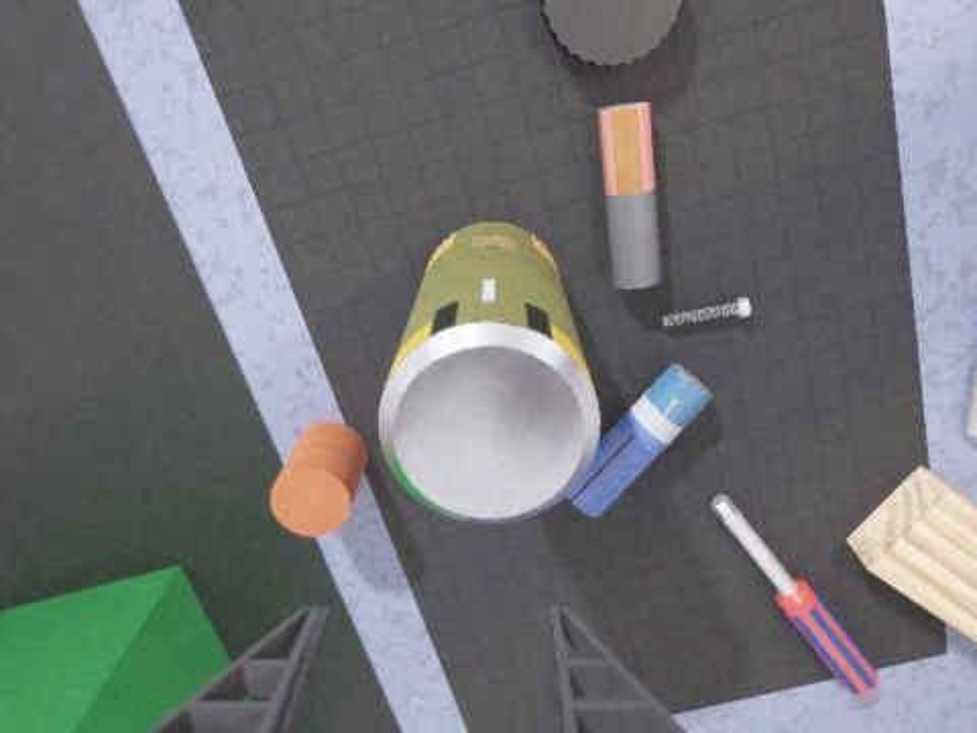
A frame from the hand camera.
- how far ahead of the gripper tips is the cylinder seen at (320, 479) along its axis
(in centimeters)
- 13.4 cm
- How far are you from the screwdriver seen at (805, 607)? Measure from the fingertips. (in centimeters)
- 24.7 cm
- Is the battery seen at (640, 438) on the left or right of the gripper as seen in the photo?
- right
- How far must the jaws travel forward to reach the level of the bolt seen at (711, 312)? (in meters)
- 0.165 m
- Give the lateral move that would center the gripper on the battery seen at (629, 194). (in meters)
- right by 0.060 m
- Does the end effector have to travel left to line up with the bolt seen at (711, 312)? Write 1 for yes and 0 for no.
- 0
